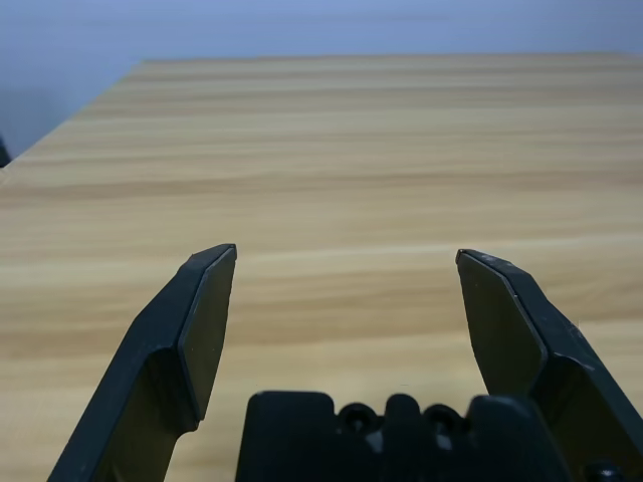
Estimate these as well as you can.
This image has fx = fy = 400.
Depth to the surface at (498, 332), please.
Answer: 0.094m
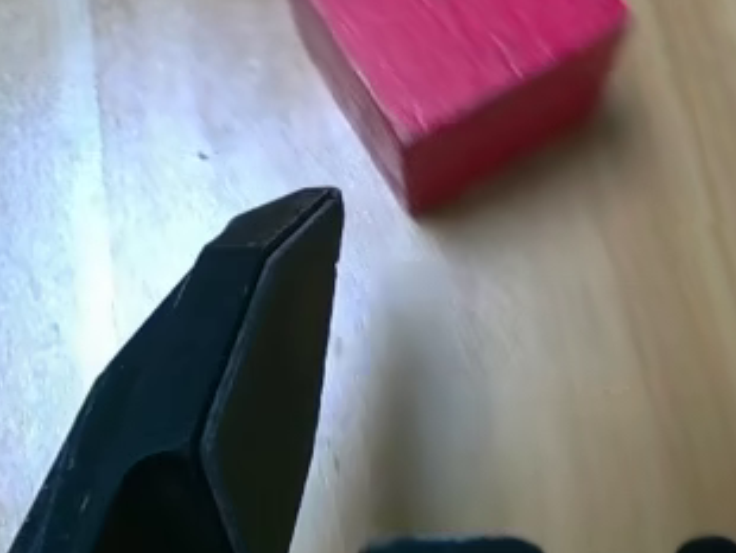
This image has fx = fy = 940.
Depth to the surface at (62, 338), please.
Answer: 0.162m
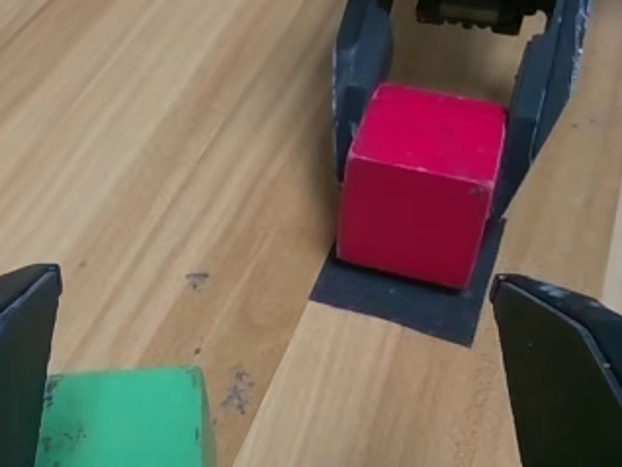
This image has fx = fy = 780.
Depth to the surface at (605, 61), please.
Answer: 0.312m
